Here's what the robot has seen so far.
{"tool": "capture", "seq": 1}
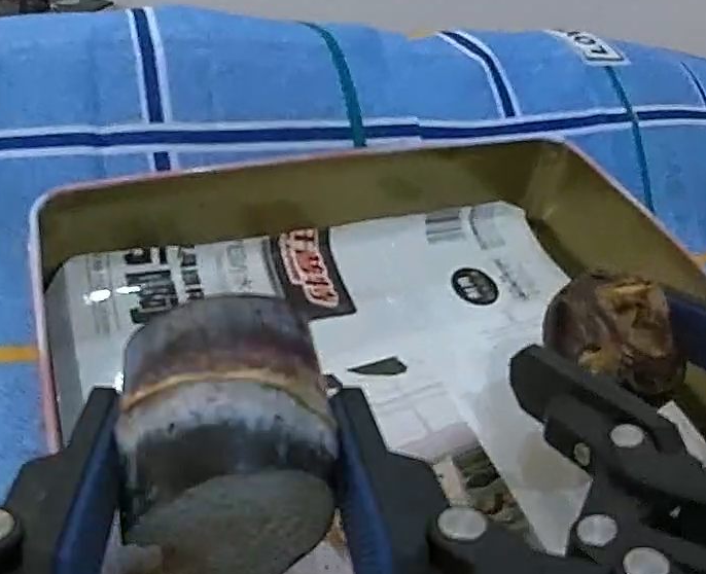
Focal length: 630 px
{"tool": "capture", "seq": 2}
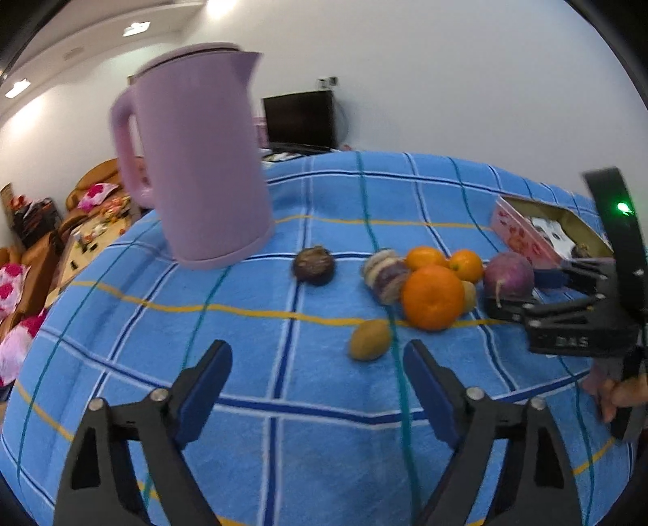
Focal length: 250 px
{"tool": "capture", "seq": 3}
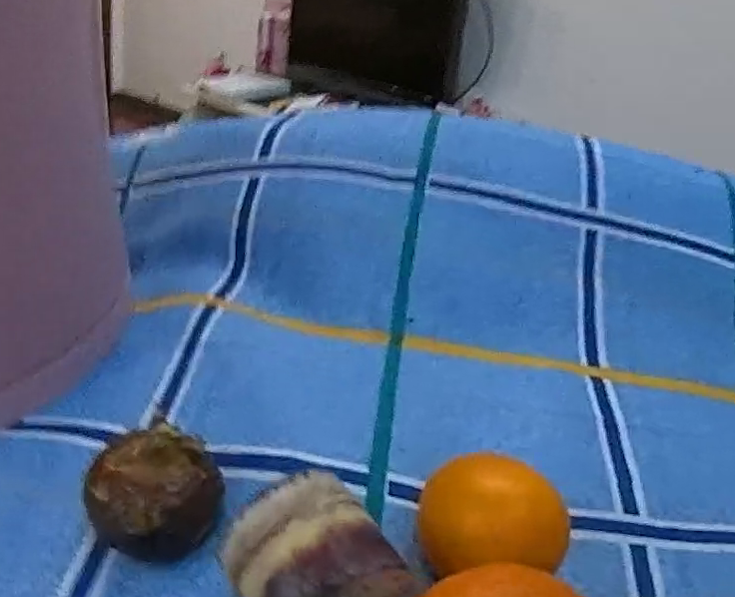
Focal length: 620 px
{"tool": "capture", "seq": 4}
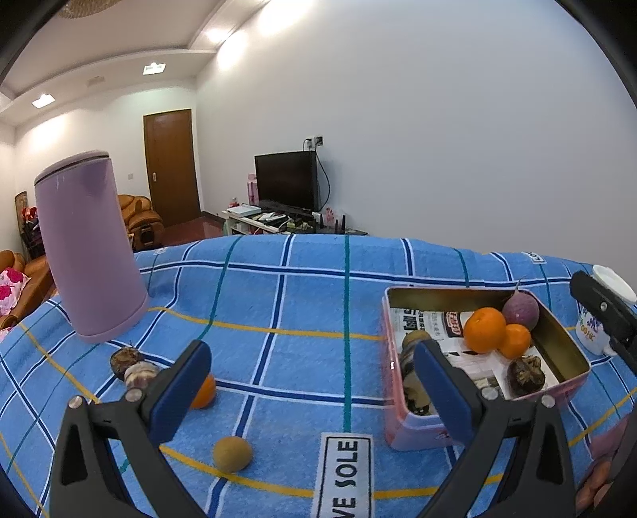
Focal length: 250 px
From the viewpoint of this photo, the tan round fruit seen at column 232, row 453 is 12cm away.
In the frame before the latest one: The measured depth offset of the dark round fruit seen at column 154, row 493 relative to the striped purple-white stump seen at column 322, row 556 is 3cm.
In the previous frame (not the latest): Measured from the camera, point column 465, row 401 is 21cm away.
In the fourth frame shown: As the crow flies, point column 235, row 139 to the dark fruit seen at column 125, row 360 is 293cm.
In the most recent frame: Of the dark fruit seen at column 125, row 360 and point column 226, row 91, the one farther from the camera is point column 226, row 91.
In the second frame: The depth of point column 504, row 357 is 14cm.
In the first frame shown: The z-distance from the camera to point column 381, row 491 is 9cm.
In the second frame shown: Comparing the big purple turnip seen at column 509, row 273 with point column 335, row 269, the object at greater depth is point column 335, row 269.
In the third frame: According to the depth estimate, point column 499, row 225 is 27cm from the camera.
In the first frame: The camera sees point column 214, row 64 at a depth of 23cm.
